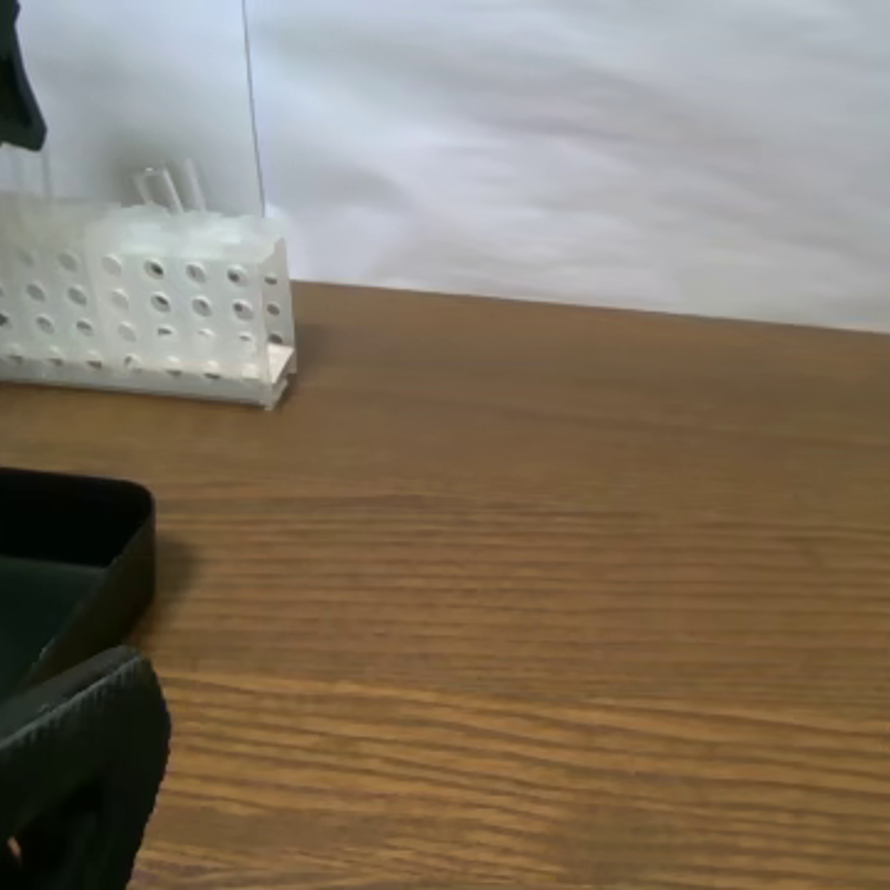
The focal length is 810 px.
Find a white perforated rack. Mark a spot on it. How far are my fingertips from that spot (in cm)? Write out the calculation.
Where the fingertips would meet: at (554, 701), depth ≈ 9.9 cm
White perforated rack: at (107, 297), depth ≈ 43.2 cm
Ahead = object depth - fingertip depth = 43.2 - 9.9 = 33.3 cm
Right of the fingertips ≈ -23.9 cm
Down from the fingertips ≈ -11.4 cm
Total distance = √(ahead² + right² + down²) = √(33.3² + (-23.9)² + (-11.4)²) = 42.5 cm
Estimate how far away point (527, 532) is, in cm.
39.4
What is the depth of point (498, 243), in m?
0.605
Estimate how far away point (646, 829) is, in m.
0.269
